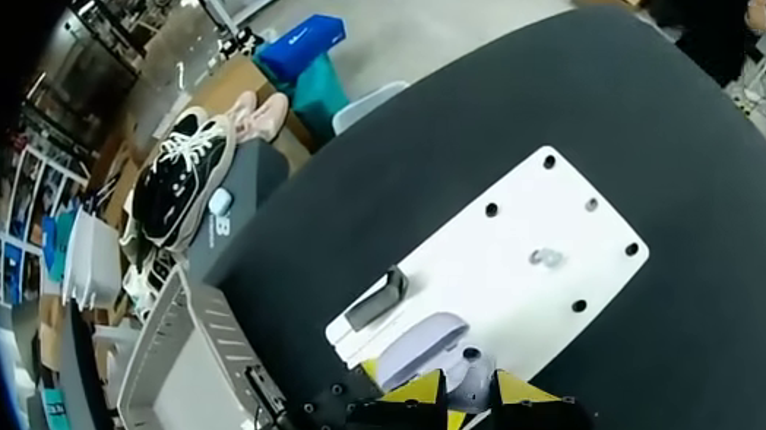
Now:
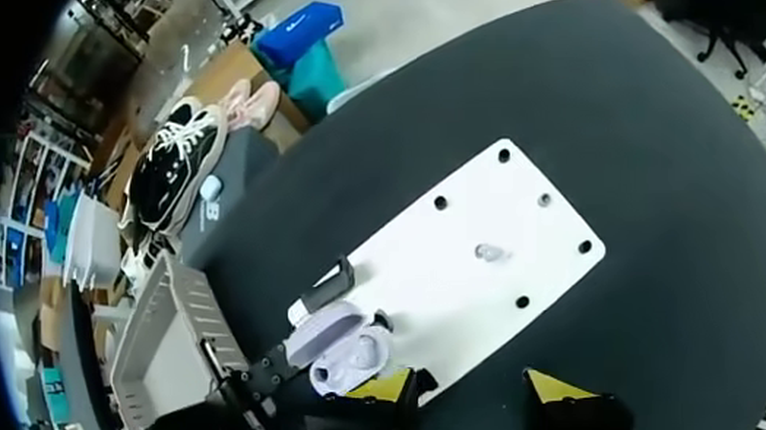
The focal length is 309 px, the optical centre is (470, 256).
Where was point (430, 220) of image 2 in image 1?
[482, 226]
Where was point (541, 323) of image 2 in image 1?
[597, 326]
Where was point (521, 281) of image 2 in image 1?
[577, 285]
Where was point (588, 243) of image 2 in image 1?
[635, 245]
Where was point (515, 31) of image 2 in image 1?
[541, 40]
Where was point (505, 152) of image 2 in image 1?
[550, 159]
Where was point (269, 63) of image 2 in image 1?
[272, 76]
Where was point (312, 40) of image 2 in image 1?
[314, 53]
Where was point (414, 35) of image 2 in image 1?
[414, 49]
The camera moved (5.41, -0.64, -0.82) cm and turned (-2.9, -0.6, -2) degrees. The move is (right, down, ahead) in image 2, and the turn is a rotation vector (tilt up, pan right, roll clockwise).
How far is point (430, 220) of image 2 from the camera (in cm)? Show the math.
Same point in image 1: (482, 226)
Lens distortion: small
With the camera's turn undone = (482, 226) rotated by (2.9, 0.6, 2) degrees = (487, 211)
Parallax in x = 487 - 430 = 57 px
Pixels from centre = 487 - 470 = 17 px
Depth = (focal length * move right - pixels from centre * move ahead) / parallax = (309 * 5.41 - 17 * (-0.82)) / 57 = (1671.69 - (-13.94)) / 57 = 1685.63 / 57 = 29.6 cm
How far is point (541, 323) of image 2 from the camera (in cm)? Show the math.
Same point in image 1: (597, 326)
Lens distortion: too large to triangulate
Depth by eye: about 28.2 cm
